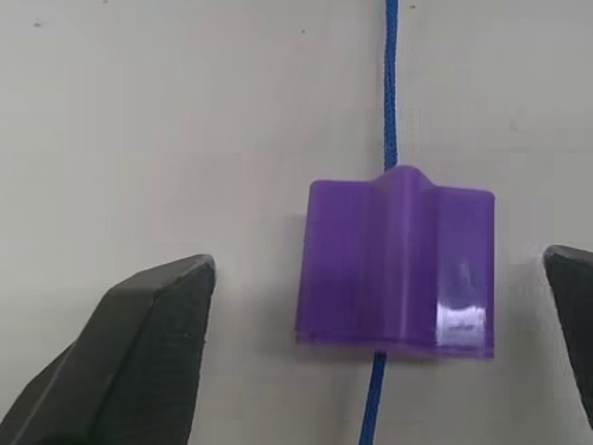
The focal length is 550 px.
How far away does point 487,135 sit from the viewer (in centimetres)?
11.5

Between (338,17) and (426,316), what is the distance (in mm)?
76

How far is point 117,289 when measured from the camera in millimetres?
77

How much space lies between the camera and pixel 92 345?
0.068 m

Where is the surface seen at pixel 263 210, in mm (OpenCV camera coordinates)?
(-7, -2, 114)

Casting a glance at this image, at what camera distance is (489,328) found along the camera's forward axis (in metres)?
0.086

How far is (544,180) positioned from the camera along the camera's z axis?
0.111 metres

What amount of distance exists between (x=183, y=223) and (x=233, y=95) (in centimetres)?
3.1

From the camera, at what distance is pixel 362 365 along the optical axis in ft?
0.332

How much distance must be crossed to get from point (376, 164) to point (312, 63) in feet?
0.093

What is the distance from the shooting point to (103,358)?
0.066 meters

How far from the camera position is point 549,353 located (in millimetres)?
98

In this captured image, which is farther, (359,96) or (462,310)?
(359,96)

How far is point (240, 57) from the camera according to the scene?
0.126 m

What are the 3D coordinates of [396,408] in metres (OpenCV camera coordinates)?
(0.018, 0.033, 0.098)

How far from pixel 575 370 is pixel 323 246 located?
4.6 cm

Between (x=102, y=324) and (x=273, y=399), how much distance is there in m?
0.041

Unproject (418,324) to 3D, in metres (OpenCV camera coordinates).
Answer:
(0.019, 0.016, 0.082)

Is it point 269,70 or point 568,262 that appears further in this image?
point 269,70

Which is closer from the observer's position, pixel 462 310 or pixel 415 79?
pixel 462 310
